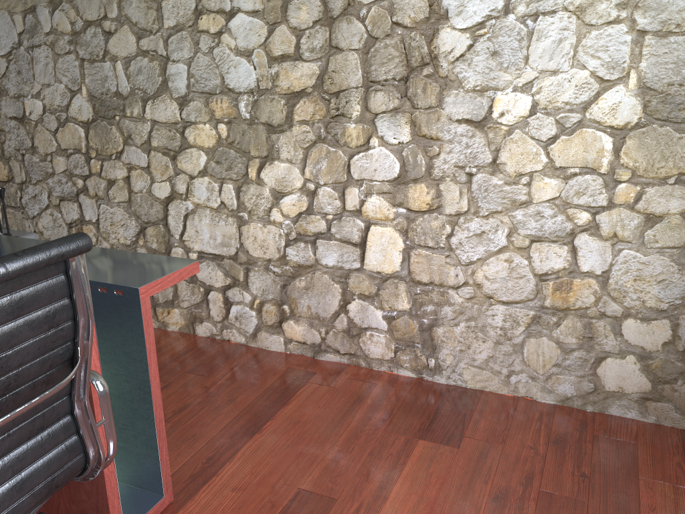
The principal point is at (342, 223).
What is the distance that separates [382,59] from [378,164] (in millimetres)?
415

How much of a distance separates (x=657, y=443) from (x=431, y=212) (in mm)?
1154

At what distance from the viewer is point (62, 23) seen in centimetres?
295

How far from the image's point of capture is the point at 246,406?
241cm

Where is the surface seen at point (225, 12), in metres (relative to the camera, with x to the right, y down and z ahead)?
(-0.51, -0.91, 2.56)

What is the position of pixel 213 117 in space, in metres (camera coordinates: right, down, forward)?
(-0.59, -0.49, 2.71)

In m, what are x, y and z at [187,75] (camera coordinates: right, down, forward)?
(-0.71, -0.68, 2.72)

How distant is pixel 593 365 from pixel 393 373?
32.7 inches

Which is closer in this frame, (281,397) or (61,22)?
(281,397)

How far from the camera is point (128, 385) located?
5.84 ft

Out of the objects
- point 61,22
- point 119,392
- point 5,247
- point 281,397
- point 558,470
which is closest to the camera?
point 119,392

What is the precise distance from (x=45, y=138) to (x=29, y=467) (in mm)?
2427

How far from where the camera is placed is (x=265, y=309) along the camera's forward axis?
2.85 metres

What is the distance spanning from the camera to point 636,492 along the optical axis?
6.09 feet

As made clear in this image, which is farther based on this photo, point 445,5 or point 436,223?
point 436,223

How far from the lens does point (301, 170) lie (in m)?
2.59

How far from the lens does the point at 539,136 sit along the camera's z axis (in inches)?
84.4

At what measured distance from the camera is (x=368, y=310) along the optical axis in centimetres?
260

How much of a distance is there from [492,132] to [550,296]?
66 centimetres

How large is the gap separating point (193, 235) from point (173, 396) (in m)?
0.80

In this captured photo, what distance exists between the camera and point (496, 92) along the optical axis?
7.09 feet

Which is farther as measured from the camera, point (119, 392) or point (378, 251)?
point (378, 251)

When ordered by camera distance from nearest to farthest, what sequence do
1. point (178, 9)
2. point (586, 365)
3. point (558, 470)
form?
point (558, 470) < point (586, 365) < point (178, 9)
